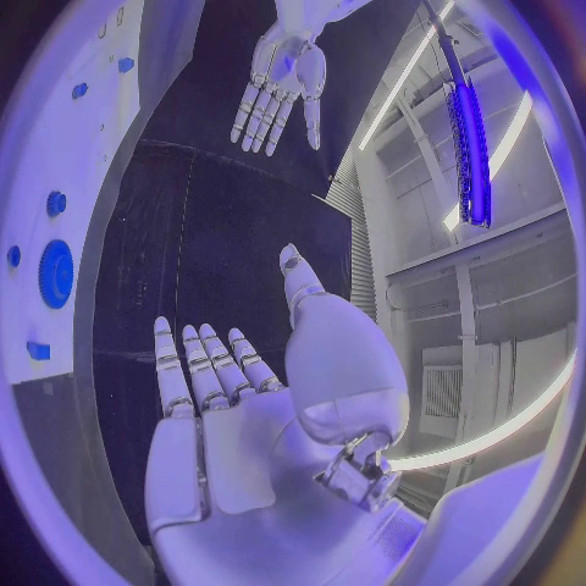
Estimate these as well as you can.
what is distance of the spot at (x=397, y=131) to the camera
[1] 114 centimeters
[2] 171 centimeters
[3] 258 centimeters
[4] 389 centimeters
[2] 171 centimeters
